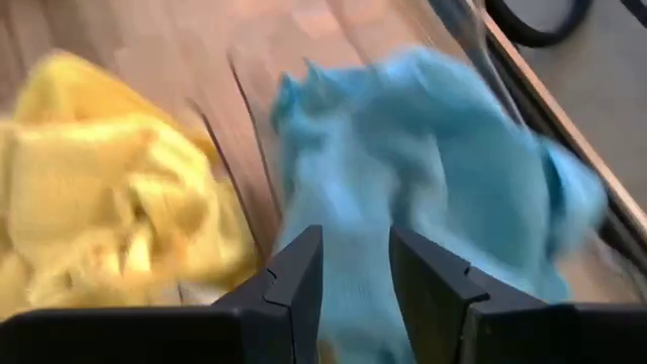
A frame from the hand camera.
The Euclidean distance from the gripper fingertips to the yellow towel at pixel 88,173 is seventeen centimetres.
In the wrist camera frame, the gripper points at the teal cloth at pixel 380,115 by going up.
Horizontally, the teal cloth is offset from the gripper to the right.
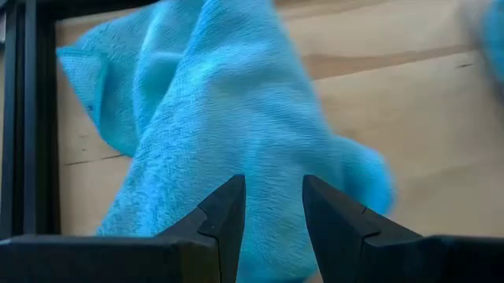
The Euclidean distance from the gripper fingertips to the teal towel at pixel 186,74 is nine centimetres.
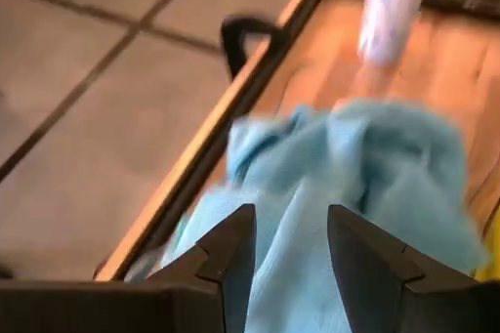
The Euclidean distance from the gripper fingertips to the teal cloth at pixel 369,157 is eleven centimetres.
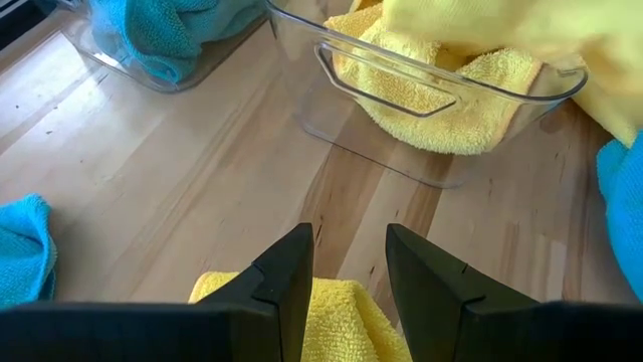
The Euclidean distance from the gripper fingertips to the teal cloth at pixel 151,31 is twenty-two centimetres.
